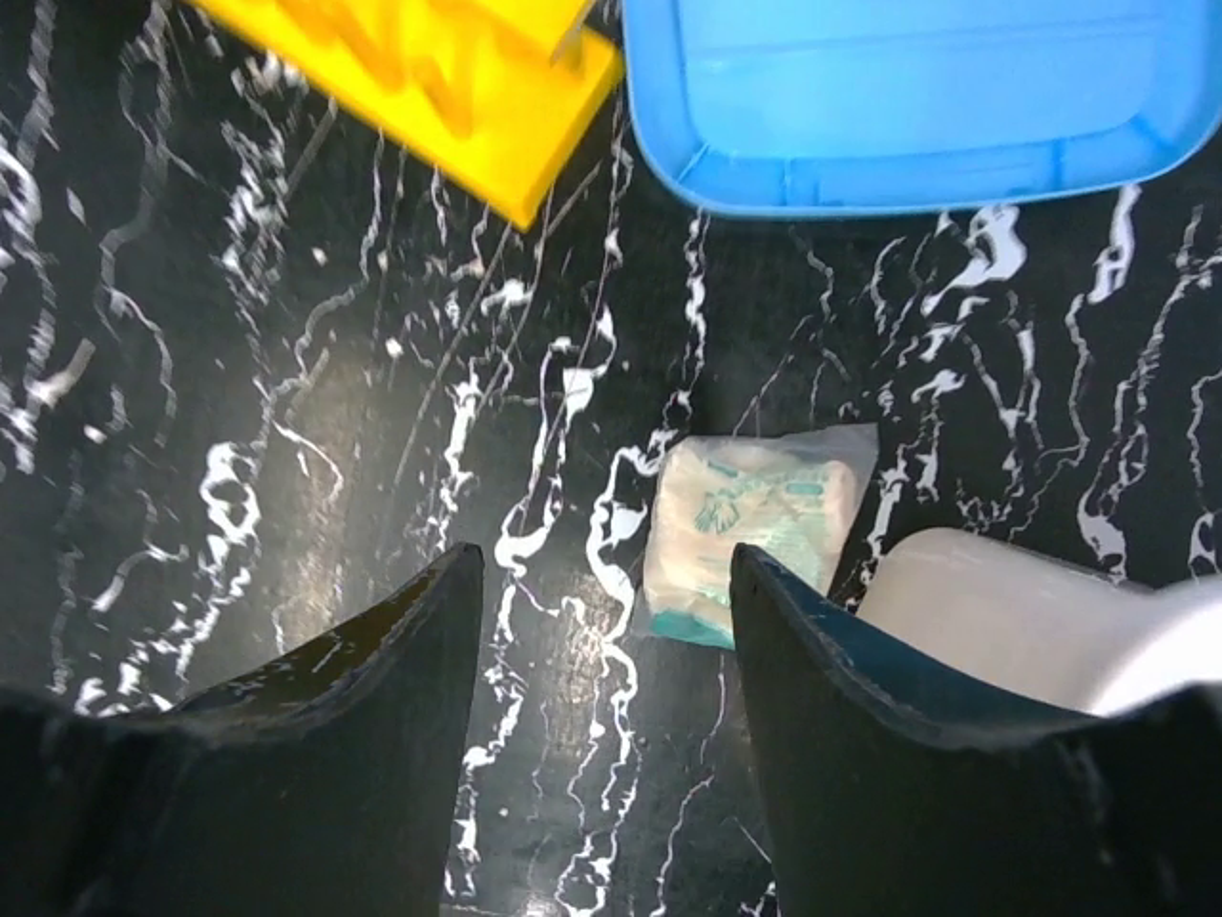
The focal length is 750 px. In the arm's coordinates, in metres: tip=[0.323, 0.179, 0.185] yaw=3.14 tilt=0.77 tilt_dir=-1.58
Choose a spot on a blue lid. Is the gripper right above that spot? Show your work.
Blue lid: at (774, 106)
Spot straight below the gripper: (613, 468)
Error right in the picture: about 0.066 m
Error up in the picture: about 0.148 m
Picture right, in the arm's axes = (cos(yaw), sin(yaw)) = (cos(3.14), sin(3.14)) = (-1.000, 0.002)
Picture up, in the arm's axes = (-sin(yaw), cos(yaw)) = (-0.002, -1.000)
Move = error right * picture right + error up * picture up = 0.066 * (-1.000, 0.002) + 0.148 * (-0.002, -1.000) = (-0.066, -0.148) m
Goal = tip + move = (0.323, 0.179) + (-0.066, -0.148) = (0.257, 0.031) m
Length of the move = sqrt((-0.066)^2 + (-0.148)^2) = 0.162 m
Lined up (within 0.02 m)? 0.162 >= 0.02, so no
